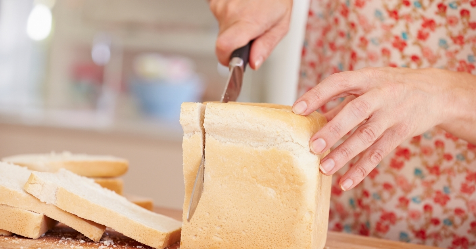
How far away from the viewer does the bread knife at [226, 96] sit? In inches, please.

25.1 in.

